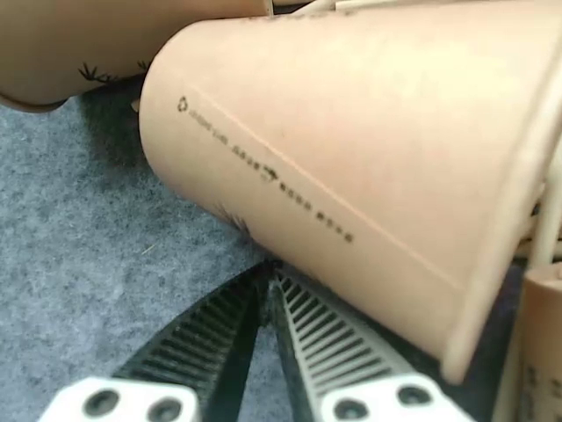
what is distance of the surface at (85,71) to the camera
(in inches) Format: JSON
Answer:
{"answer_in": 4.9}
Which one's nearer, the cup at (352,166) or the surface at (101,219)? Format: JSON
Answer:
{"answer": "cup at (352,166)"}
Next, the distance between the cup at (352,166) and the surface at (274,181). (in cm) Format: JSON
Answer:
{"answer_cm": 1.7}
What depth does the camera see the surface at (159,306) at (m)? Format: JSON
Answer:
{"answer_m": 0.148}
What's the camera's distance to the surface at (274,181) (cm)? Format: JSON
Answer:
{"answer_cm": 7.8}
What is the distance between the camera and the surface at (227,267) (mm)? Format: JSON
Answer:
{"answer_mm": 144}
